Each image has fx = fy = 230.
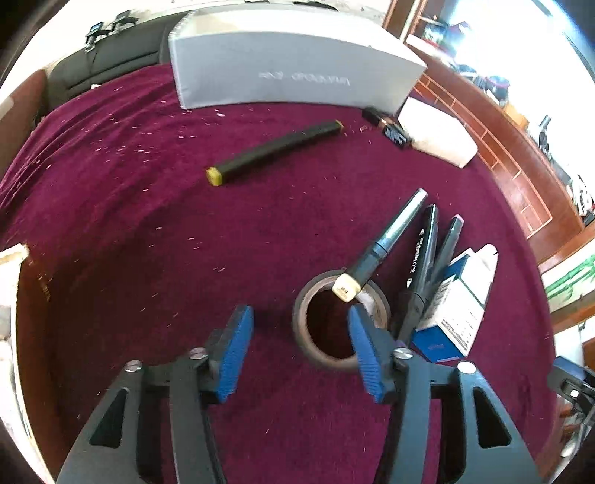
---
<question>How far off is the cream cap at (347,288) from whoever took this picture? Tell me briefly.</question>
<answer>12 centimeters from the camera.</answer>
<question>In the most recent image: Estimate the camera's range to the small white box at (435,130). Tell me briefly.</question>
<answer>21 centimeters from the camera.</answer>
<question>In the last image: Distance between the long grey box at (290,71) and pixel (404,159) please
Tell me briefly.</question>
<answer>16 centimeters</answer>
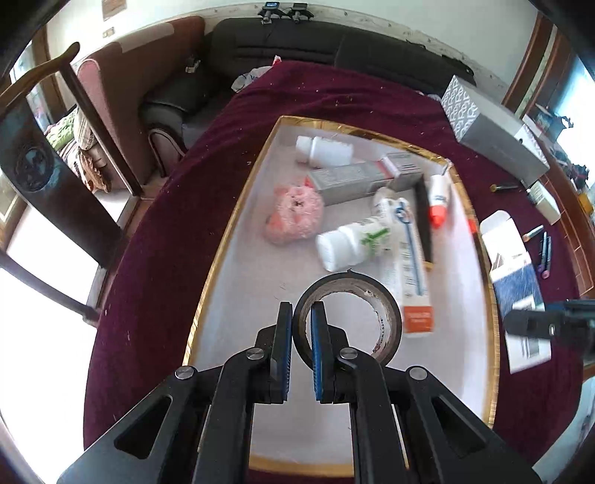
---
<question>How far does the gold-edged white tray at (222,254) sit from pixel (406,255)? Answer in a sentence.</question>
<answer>That's roughly 15 centimeters.</answer>
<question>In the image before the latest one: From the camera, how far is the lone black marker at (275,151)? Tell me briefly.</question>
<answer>18 centimeters or so.</answer>
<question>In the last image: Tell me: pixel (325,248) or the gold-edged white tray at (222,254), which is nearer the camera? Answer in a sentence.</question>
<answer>The gold-edged white tray at (222,254) is in front.</answer>
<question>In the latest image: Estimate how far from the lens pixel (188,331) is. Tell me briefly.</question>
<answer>Somewhere near 15 centimeters.</answer>
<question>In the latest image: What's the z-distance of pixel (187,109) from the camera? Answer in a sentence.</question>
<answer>Its depth is about 84 centimeters.</answer>
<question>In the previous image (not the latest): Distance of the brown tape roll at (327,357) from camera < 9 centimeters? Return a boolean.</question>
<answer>false</answer>
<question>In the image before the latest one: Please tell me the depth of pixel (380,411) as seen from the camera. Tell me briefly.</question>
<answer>11 centimeters from the camera.</answer>
